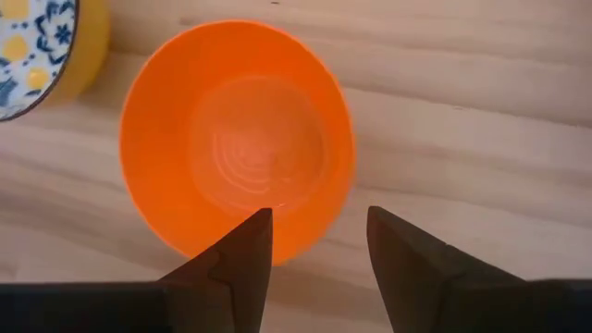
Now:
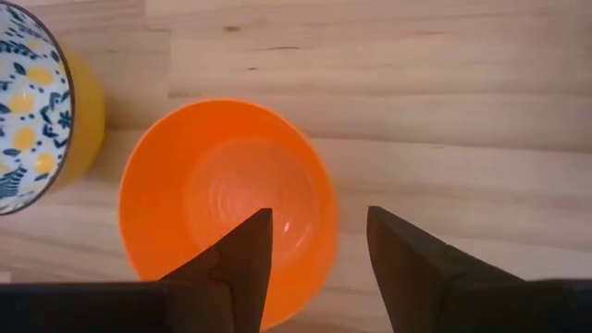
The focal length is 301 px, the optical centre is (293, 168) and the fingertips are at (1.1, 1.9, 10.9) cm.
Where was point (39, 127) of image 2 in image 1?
[33, 38]
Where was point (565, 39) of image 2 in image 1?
out of view
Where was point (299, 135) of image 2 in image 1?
[326, 73]
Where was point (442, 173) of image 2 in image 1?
[457, 137]
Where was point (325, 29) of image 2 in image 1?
out of view
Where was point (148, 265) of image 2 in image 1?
[151, 209]
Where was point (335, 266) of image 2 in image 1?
[338, 221]
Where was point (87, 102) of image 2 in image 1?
[92, 10]
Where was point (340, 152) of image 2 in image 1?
[359, 105]
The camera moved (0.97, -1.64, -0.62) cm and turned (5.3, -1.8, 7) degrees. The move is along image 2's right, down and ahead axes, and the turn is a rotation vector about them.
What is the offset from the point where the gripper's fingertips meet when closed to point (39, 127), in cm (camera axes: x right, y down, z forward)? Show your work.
In image 1: (33, 38)
Lens distortion: small
Without the rotation = (33, 38) rotated by (-5.3, 1.8, -7) degrees = (45, 102)
Shift in y = 102 - 127 = -25 px
Pixels from centre = 102 - 168 = -66 px
Depth = (focal length * move down - pixels from centre * move ahead) / shift = (301 * (-1.64) - (-66) * (-0.62)) / (-25) = (-493.64 - 40.92) / (-25) = -534.56 / (-25) = 21.4 cm
Right of the camera ≈ -18.3 cm
Down from the camera ≈ -3.0 cm
Offset = (right, down, depth) - fingertips = (-18.3, -3.0, 21.4) - (1.1, 1.9, 10.9) = (-19.4, -4.9, 10.5) cm
Between the fingers? no
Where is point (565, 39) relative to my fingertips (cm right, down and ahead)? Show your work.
In image 1: out of view, so can't triangulate
Depth by eye ≈ 15.5 cm
Right of the camera ≈ 14.2 cm
Down from the camera ≈ -6.8 cm
Offset = (right, down, depth) - fingertips = (14.2, -6.8, 15.5) - (1.1, 1.9, 10.9) = (13.1, -8.7, 4.6) cm
Between the fingers? no
